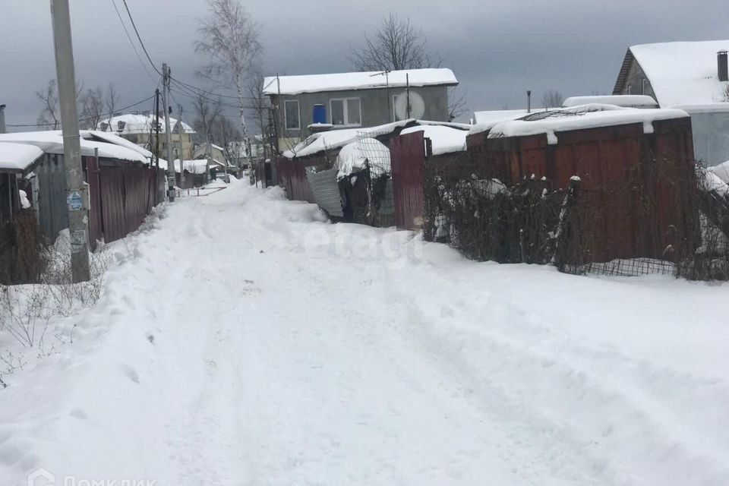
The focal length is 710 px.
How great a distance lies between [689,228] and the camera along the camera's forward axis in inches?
350

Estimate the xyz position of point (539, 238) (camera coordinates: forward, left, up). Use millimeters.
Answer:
(9586, -2364, 56)

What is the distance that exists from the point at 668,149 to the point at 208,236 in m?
11.3

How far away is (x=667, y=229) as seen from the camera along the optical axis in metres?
9.62

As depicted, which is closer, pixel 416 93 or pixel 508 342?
pixel 508 342

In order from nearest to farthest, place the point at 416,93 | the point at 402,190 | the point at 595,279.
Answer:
the point at 595,279 < the point at 402,190 < the point at 416,93

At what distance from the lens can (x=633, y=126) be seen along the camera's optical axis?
32.6 feet

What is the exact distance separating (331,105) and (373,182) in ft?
83.8

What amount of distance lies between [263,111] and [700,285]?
43186mm

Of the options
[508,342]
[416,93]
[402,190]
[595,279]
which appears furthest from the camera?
[416,93]

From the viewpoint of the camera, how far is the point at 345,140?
79.5 ft

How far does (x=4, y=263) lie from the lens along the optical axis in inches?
394

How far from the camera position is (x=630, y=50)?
41.8m

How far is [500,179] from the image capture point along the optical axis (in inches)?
395

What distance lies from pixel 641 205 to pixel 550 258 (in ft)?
4.84

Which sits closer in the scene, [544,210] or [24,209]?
[544,210]

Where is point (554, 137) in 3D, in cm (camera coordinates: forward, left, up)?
(991, -266, 147)

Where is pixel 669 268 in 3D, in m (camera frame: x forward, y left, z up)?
(9.40, -4.04, -0.34)

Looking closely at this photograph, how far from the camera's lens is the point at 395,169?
1491 centimetres

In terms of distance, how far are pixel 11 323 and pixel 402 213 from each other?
8.46m

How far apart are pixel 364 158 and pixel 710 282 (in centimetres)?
948

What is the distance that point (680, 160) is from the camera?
962 centimetres

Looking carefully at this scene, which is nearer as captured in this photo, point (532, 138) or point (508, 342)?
point (508, 342)
